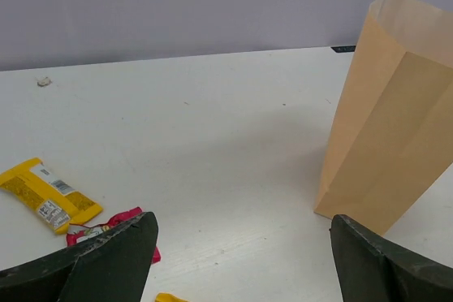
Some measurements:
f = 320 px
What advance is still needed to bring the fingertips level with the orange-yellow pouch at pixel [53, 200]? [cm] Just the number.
16.9

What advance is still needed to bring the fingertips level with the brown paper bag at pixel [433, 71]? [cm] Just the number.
21.0

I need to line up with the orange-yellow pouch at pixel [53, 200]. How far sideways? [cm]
26.5 left

